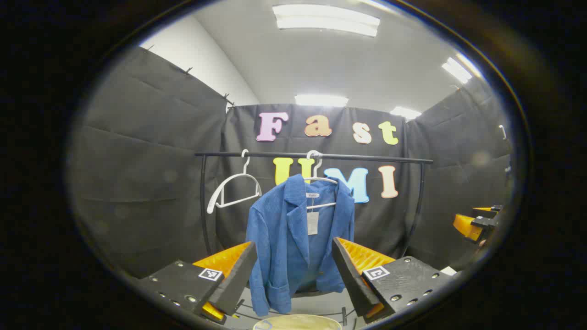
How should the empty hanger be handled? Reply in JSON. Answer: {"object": "empty hanger", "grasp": "grip the frame gently near the hook", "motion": "lift up to unhook it from the rail", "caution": "avoid bending it"}
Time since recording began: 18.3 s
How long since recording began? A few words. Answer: 18.3 seconds
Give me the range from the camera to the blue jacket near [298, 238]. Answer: 14.7 inches
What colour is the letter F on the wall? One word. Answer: Purple
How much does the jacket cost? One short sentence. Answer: I can't tell the jacket's price from the photo.
